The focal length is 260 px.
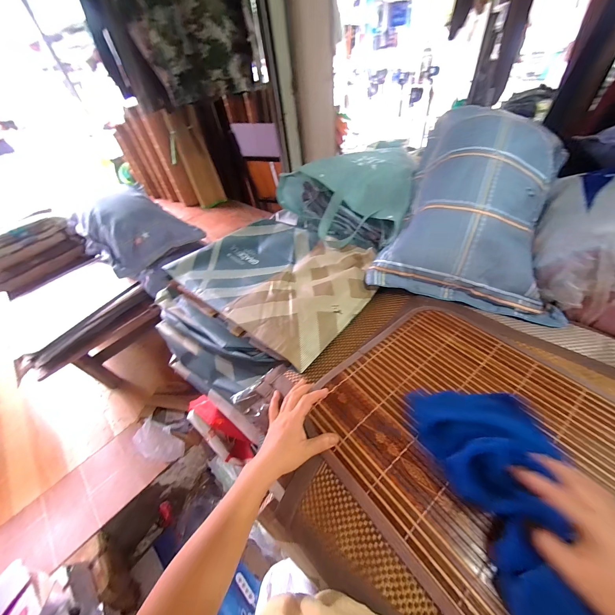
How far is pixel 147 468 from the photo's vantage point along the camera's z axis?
1081 mm

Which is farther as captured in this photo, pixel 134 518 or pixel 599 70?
pixel 134 518

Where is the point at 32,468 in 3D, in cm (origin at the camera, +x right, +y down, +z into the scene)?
(-126.4, 73.8, 121.5)

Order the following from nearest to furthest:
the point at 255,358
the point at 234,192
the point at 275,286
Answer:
the point at 255,358 < the point at 275,286 < the point at 234,192

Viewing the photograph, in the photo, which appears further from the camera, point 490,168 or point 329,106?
point 329,106

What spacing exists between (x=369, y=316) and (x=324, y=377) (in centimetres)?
20.6

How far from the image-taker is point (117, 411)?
1.310m

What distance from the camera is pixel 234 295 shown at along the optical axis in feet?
2.159

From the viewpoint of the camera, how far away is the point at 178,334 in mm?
711

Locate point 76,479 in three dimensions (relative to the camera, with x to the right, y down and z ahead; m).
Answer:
(-0.977, 0.730, 1.120)

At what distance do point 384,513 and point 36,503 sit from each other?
1.518m

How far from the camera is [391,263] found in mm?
619

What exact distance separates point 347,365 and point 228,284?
0.410 metres

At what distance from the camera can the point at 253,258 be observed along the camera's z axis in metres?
0.818

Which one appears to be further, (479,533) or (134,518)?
(134,518)

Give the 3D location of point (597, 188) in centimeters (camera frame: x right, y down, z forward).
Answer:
(60.3, -24.8, 55.0)

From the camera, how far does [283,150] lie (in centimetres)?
113.4

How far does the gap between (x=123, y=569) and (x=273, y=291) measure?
1348 mm

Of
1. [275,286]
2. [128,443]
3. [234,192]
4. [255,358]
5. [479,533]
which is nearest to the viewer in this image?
[479,533]

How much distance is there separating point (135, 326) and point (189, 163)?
107.6cm

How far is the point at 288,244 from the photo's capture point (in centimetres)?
83.5

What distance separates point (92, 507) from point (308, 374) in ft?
3.917

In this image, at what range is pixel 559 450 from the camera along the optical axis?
36.5 cm
